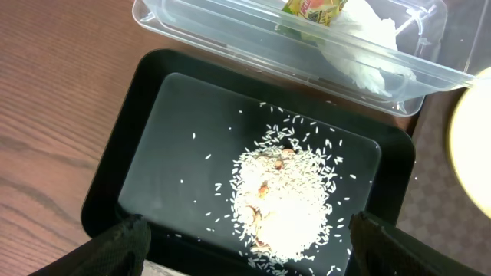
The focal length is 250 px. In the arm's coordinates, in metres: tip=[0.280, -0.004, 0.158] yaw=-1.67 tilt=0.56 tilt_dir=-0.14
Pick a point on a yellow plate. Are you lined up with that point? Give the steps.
Yellow plate: at (469, 130)
Where the gripper would land: (241, 187)
Gap right in the picture ~ 0.241 m
Gap up in the picture ~ 0.061 m
Picture right, in the arm's axes = (cos(yaw), sin(yaw)) = (cos(-1.67), sin(-1.67)) = (-0.099, -0.995)
Picture up, in the arm's axes = (-sin(yaw), cos(yaw)) = (0.995, -0.099)
Move = gap right * picture right + gap up * picture up = 0.241 * (-0.099, -0.995) + 0.061 * (0.995, -0.099) = (0.037, -0.246) m
Target = tip + move = (0.280, -0.004) + (0.037, -0.246) = (0.317, -0.250) m
Distance to move = sqrt(0.037**2 + (-0.246)**2) = 0.249 m
Lined up (within 0.02 m)? 0.249 >= 0.02, so no
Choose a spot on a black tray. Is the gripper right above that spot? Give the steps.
Black tray: at (203, 92)
Where the gripper would land: (241, 187)
Gap right in the picture ~ -0.042 m
Gap up in the picture ~ 0.100 m
Picture right, in the arm's axes = (cos(yaw), sin(yaw)) = (cos(-1.67), sin(-1.67)) = (-0.099, -0.995)
Picture up, in the arm's axes = (-sin(yaw), cos(yaw)) = (0.995, -0.099)
Move = gap right * picture right + gap up * picture up = -0.042 * (-0.099, -0.995) + 0.100 * (0.995, -0.099) = (0.104, 0.032) m
Target = tip + move = (0.280, -0.004) + (0.104, 0.032) = (0.384, 0.028) m
Distance to move = sqrt(0.104**2 + 0.032**2) = 0.109 m
Lined up (within 0.02 m)? 0.109 >= 0.02, so no
